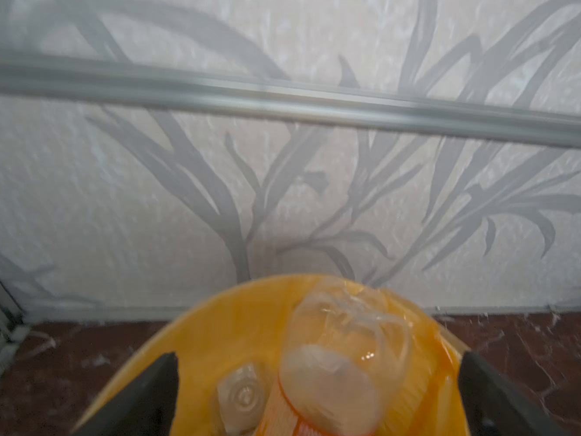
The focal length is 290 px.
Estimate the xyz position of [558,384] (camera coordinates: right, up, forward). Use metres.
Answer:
(0.474, -0.275, 0.488)

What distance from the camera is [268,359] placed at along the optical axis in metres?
0.300

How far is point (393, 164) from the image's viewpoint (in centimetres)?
40.3

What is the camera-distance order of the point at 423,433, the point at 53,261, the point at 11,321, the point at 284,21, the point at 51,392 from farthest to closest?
the point at 11,321
the point at 53,261
the point at 51,392
the point at 284,21
the point at 423,433

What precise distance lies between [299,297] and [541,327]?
0.611 m

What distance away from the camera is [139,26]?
30.1cm

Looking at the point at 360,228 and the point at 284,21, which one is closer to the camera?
the point at 284,21

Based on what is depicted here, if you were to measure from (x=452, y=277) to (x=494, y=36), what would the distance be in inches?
15.97

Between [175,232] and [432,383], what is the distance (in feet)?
1.276

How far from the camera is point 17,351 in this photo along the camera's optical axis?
501mm

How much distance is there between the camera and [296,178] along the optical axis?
16.38 inches

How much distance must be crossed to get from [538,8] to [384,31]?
0.168 metres

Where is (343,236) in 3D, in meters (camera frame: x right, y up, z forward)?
(0.090, -0.028, 0.486)

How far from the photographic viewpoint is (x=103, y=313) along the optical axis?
55.3 cm

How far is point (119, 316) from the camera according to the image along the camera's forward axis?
549 mm

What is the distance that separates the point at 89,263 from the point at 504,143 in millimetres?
655

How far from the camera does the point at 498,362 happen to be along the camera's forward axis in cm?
51.1

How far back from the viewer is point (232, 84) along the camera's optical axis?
310 millimetres

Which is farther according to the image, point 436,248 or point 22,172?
point 436,248

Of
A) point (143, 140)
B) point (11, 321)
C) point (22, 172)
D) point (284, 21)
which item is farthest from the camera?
point (11, 321)

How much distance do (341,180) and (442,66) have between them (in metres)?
0.183

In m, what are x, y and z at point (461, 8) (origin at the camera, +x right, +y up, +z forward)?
(0.182, 0.208, 0.286)

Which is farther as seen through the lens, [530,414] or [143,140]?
[143,140]
